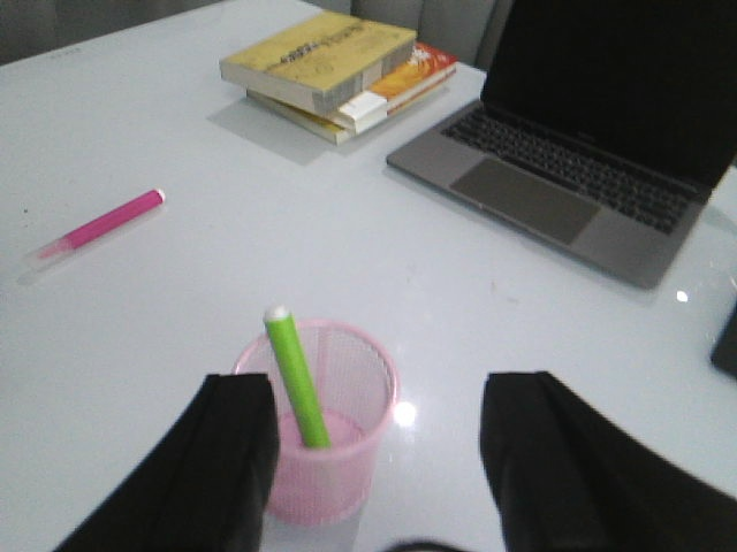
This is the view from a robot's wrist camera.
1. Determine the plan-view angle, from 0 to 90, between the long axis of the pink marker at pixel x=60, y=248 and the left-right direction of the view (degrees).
49°
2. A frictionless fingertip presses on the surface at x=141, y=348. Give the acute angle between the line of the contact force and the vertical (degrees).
0°
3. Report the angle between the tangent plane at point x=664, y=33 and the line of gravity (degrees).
8°
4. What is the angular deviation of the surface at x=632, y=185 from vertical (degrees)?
89°
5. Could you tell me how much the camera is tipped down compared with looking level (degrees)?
45°
